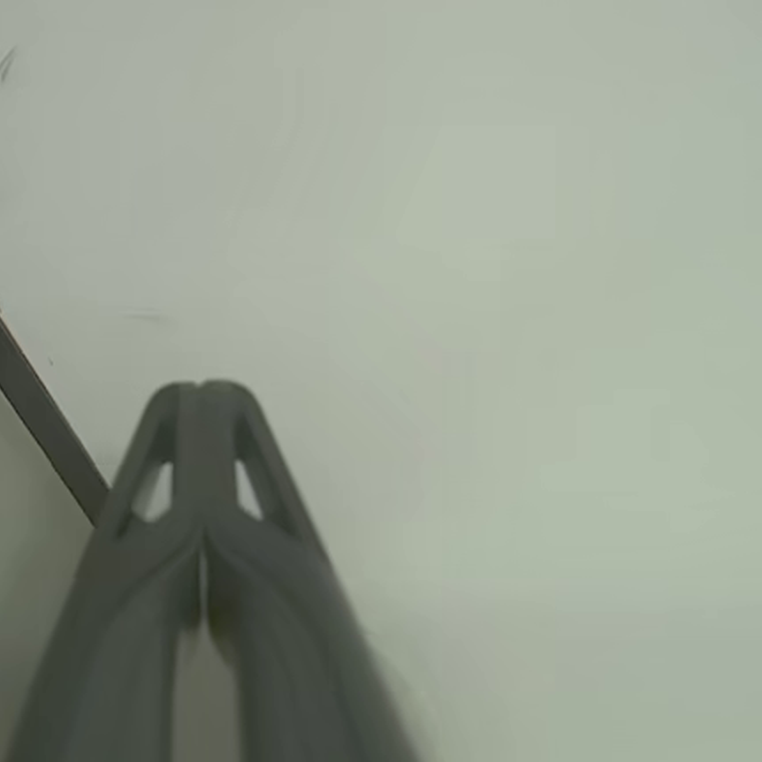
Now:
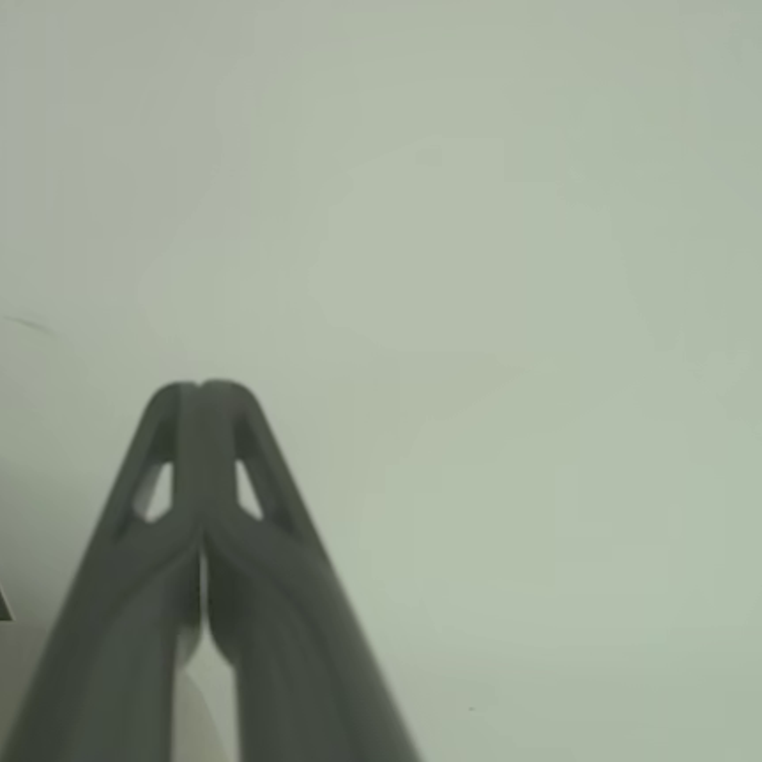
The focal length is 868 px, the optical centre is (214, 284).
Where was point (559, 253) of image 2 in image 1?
[677, 151]
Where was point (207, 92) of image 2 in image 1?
[280, 60]
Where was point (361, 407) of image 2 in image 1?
[495, 347]
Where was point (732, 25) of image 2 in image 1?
out of view
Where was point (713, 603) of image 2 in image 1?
out of view
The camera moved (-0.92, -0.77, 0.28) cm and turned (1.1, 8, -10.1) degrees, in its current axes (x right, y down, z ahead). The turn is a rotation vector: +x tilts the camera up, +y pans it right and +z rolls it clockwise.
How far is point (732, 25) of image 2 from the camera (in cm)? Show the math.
Same point in image 1: out of view, so can't triangulate
Depth by eye ~ 59.1 cm
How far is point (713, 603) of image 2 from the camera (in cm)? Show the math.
Same point in image 1: out of view, so can't triangulate
Depth by eye ~ 86.7 cm
